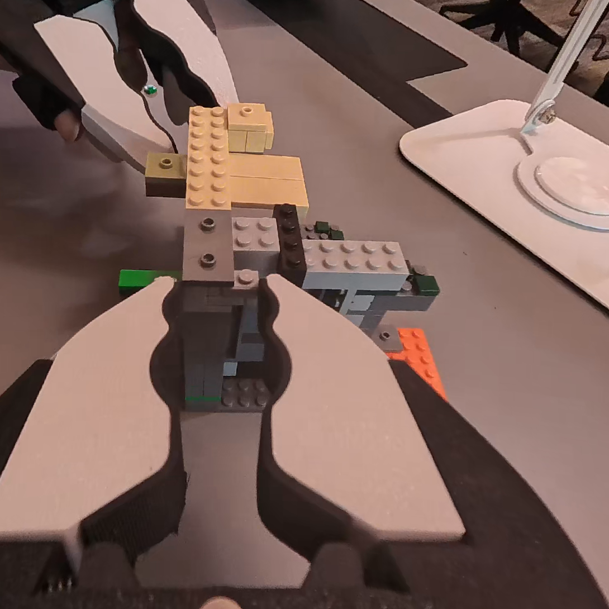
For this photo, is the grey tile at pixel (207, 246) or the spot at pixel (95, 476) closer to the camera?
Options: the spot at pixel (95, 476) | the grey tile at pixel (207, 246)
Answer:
the spot at pixel (95, 476)
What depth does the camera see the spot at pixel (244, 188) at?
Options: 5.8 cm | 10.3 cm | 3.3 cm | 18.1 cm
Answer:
18.1 cm
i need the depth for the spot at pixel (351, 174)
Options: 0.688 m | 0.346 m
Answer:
0.346 m
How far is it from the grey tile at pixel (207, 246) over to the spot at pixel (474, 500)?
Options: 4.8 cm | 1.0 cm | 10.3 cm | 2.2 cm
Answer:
10.3 cm
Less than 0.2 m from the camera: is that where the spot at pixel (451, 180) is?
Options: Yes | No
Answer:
No
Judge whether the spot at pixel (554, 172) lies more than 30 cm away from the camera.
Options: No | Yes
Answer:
Yes
